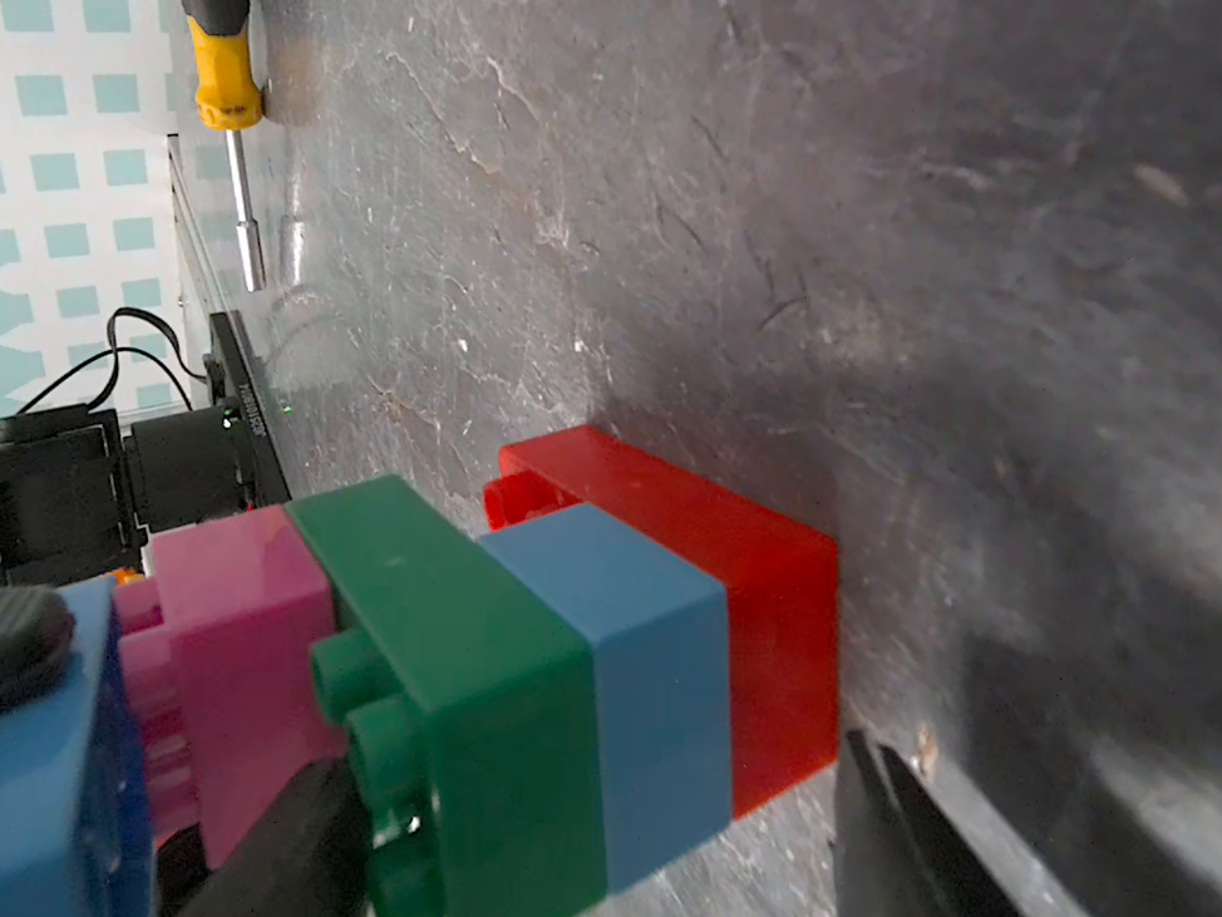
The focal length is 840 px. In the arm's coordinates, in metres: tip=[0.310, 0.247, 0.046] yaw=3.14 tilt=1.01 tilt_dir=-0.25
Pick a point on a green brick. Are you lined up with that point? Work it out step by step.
Green brick: at (449, 670)
Spot straight below the gripper: (592, 831)
Error right in the image ≈ -0.007 m
Error up in the image ≈ 0.020 m
Image right, in the arm's axes = (cos(yaw), sin(yaw)) = (cos(3.14), sin(3.14)) = (-1.000, 0.002)
Image up, in the arm's axes = (-sin(yaw), cos(yaw)) = (-0.002, -1.000)
Move = error right · image right + error up · image up = -0.007 · (-1.000, 0.002) + 0.020 · (-0.002, -1.000) = (0.007, -0.020) m
Goal = tip + move = (0.310, 0.247) + (0.007, -0.020) = (0.317, 0.227) m
Length of the move = √(0.007² + (-0.020)²) = 0.021 m
Lined up (within 0.02 m)? 0.021 ≥ 0.02, so no
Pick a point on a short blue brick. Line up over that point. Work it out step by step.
Short blue brick: at (650, 607)
Spot straight below the gripper: (592, 831)
Error right in the image ≈ -0.004 m
Error up in the image ≈ 0.022 m
Image right, in the arm's axes = (cos(yaw), sin(yaw)) = (cos(3.14), sin(3.14)) = (-1.000, 0.002)
Image up, in the arm's axes = (-sin(yaw), cos(yaw)) = (-0.002, -1.000)
Move = error right · image right + error up · image up = -0.004 · (-1.000, 0.002) + 0.022 · (-0.002, -1.000) = (0.004, -0.022) m
Goal = tip + move = (0.310, 0.247) + (0.004, -0.022) = (0.314, 0.225) m
Length of the move = √(0.004² + (-0.022)²) = 0.022 m
Lined up to begin with (within 0.02 m)? 0.022 ≥ 0.02, so no
